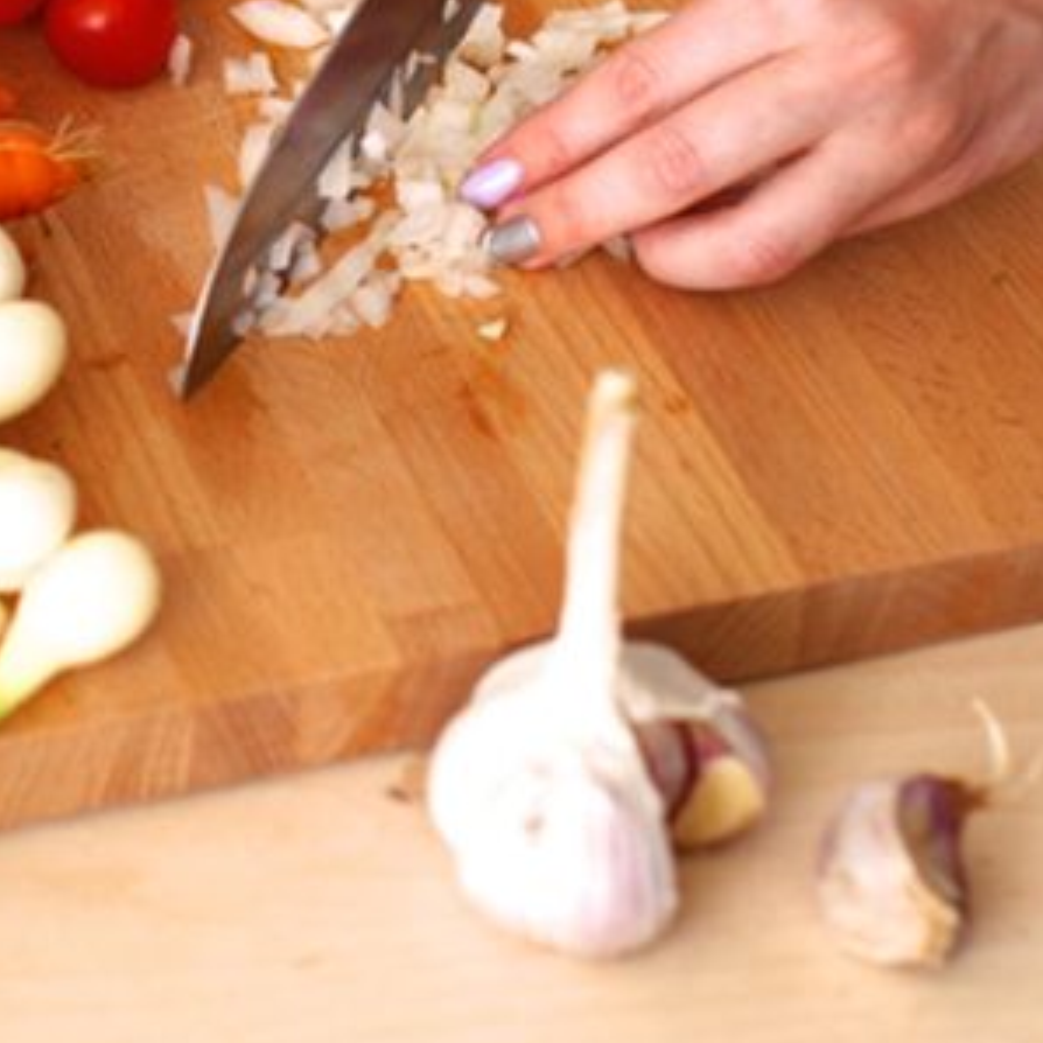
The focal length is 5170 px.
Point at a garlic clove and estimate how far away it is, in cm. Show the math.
Position in the image: (908, 859)
Opposite edges: (848, 950), (992, 715)
Size in pixels = √((992 - 848)² + (950 - 715)²) = 276 px
True size ≈ 5.4 cm
Distance from the camera = focal length · true size / size in pixels = 5170 · 5.4 / 276 = 101.2 cm
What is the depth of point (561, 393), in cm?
111.4
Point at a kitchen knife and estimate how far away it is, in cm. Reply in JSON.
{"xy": [414, 1], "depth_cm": 112.9}
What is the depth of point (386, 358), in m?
1.119
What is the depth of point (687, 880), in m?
1.032
